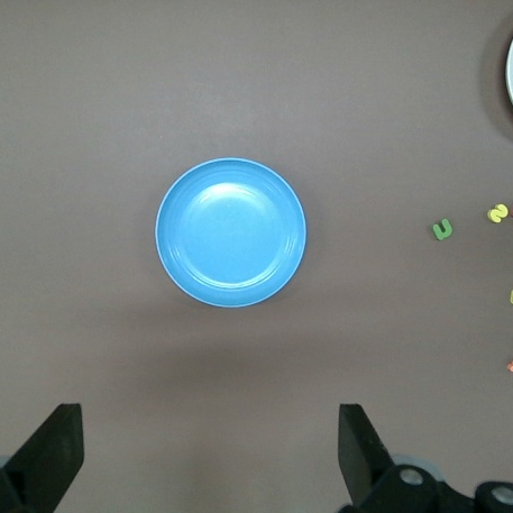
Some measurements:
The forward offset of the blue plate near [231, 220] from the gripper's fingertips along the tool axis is 433 millimeters.
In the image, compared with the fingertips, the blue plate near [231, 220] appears higher.
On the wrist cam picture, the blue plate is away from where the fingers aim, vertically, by 62 millimeters up.
